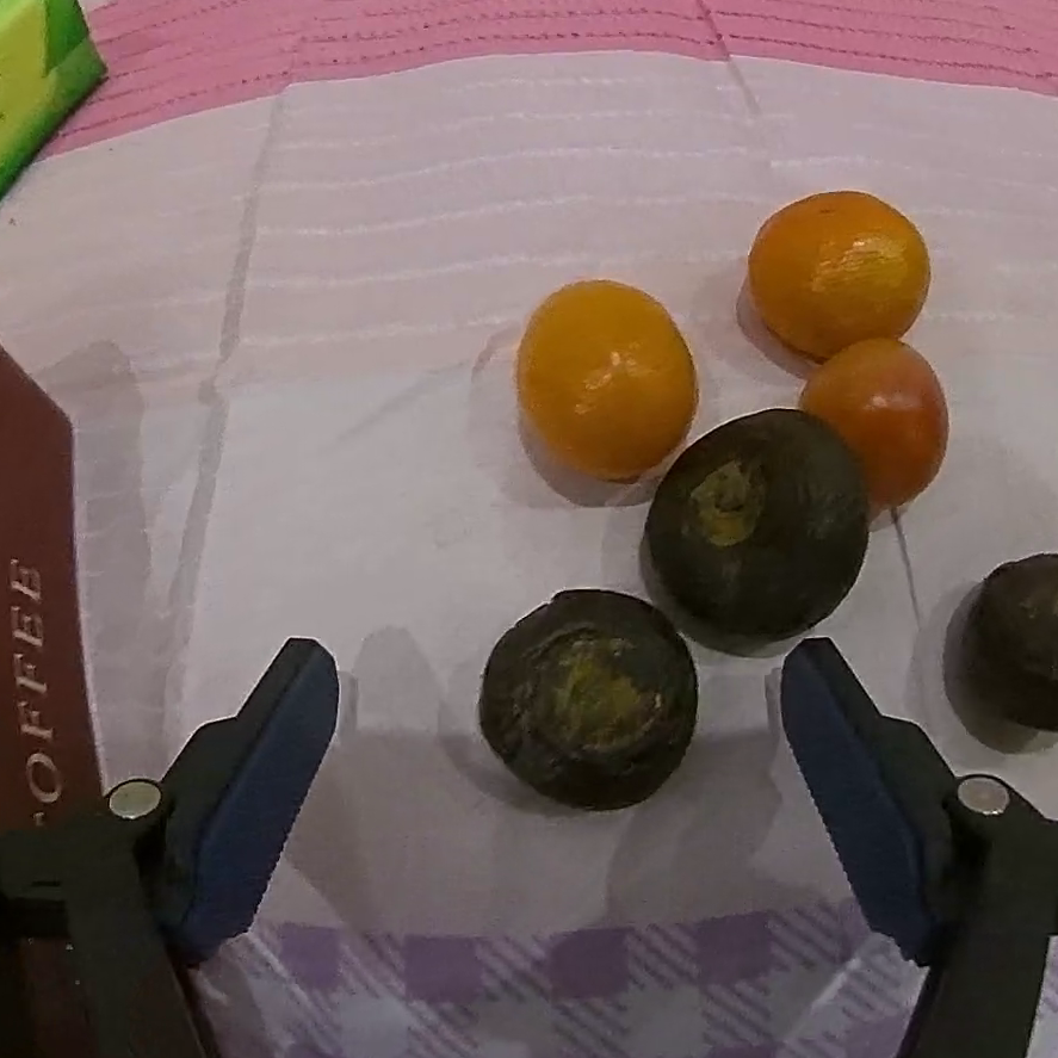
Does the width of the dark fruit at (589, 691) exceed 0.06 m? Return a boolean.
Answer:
False
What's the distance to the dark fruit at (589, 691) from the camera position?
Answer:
0.108 m
